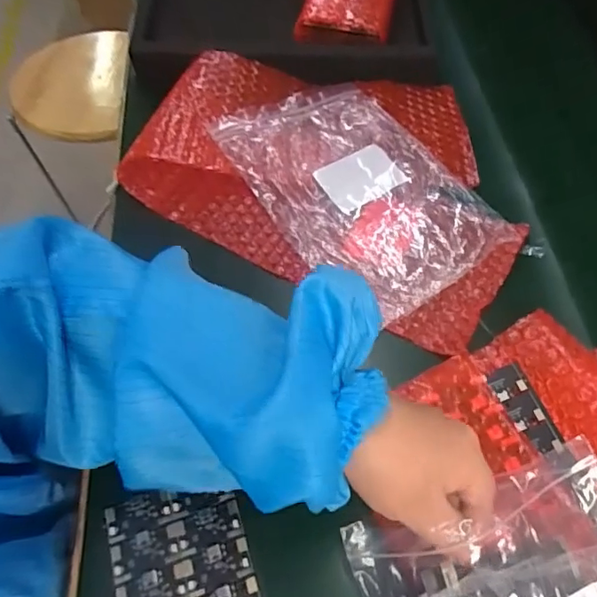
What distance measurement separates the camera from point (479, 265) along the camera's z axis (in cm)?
40.1

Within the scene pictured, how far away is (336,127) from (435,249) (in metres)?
0.163

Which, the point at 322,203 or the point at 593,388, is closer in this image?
the point at 593,388

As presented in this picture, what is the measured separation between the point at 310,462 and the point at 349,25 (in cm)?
45.5

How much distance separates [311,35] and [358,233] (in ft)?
0.769

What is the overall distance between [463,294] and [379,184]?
0.126 m

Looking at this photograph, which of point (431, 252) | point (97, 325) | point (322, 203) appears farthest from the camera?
point (322, 203)

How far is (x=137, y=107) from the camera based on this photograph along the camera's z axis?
568 millimetres

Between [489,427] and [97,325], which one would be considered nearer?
[97,325]

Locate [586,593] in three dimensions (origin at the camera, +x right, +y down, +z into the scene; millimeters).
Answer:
(154, 158, 259)

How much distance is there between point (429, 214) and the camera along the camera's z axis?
42.8 centimetres

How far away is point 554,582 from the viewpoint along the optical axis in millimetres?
259

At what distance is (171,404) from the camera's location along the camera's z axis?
0.794 ft

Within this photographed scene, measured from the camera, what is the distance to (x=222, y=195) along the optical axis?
46.3cm

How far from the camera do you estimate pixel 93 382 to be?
0.267 meters

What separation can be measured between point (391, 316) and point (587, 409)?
0.149 metres

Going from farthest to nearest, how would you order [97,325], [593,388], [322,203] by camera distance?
1. [322,203]
2. [593,388]
3. [97,325]

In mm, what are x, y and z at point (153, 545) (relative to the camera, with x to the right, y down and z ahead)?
(-82, 144, 325)

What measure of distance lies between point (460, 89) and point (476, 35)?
843 mm

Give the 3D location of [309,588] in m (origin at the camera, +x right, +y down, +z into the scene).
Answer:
(0.009, 0.191, 0.349)

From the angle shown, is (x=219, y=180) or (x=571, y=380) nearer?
(x=571, y=380)

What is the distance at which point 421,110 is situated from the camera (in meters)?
0.509

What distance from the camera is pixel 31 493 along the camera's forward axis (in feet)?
0.956
